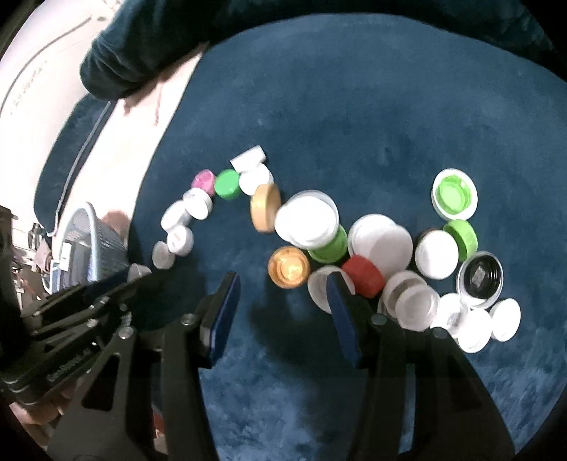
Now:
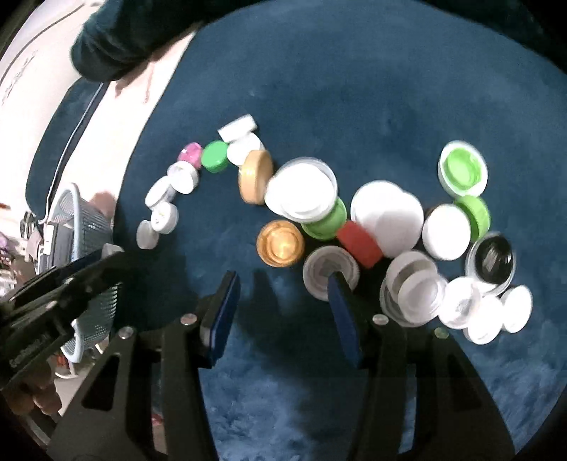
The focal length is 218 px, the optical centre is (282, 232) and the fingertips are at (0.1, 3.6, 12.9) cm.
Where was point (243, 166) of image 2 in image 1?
[255, 197]
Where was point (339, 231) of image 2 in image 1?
[341, 255]
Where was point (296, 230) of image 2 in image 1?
[302, 255]
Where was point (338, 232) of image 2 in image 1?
[340, 257]
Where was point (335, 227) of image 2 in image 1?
[337, 252]
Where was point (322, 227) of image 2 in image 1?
[326, 252]
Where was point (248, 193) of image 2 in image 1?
[260, 223]
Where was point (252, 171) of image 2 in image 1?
[262, 203]
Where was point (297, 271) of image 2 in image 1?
[303, 290]
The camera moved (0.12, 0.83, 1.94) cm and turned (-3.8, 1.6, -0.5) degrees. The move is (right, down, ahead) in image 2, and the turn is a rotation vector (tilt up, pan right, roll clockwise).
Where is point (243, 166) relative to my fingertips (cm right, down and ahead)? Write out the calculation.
Match in image 1: (255, 197)
Lens distortion: too large to triangulate
Estimated depth ≈ 14.0 cm
Right of the camera ≈ -2.6 cm
Down from the camera ≈ -4.4 cm
Offset = (right, down, depth) - fingertips = (-2.6, -4.4, 14.0) - (0.1, 3.6, 12.9) = (-2.7, -8.0, 1.1) cm
Between the fingers? no
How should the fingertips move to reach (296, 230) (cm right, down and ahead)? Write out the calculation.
Match in image 1: (302, 255)
Lens distortion: small
With the camera's turn undone = (302, 255) rotated by (3.8, -1.6, 0.5) degrees = (296, 241)
Shift in y = 241 - 230 = 11 px
Pixels from centre = 241 - 232 = 9 px
Depth = (focal length * move down - pixels from centre * move ahead) / shift = (218 * 0.83 - 9 * 1.94) / 11 = (180.94 - 17.46) / 11 = 163.48 / 11 = 14.9 cm
Right of the camera = (x - centre x) * depth / focal length = (296 - 282) * 14.9 / 218 = 1.0 cm
Down from the camera = (y - centre y) * depth / focal length = (230 - 232) * 14.9 / 218 = -0.1 cm
Offset = (right, down, depth) - fingertips = (1.0, -0.1, 14.9) - (0.1, 3.6, 12.9) = (0.9, -3.7, 2.0) cm
Between the fingers? no
